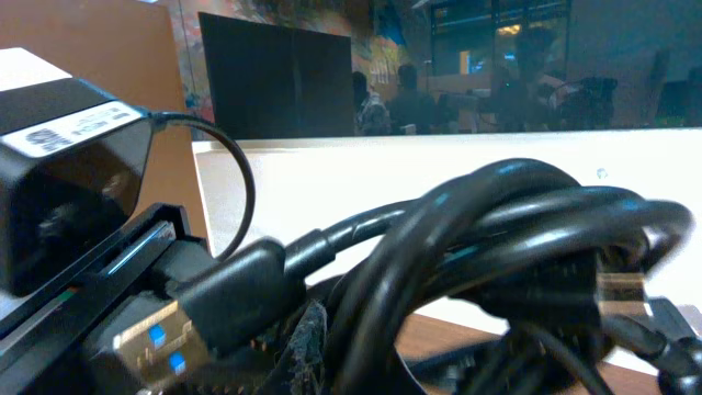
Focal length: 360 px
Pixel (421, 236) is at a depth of 8.1 centimetres.
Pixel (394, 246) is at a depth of 8.2 centimetres.
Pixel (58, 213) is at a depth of 8.8 centimetres.
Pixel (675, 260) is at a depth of 52.5 centimetres.
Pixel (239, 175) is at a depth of 104.4 centimetres.
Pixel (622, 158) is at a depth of 52.9 centimetres.
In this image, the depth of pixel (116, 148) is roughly 9.3 centimetres.
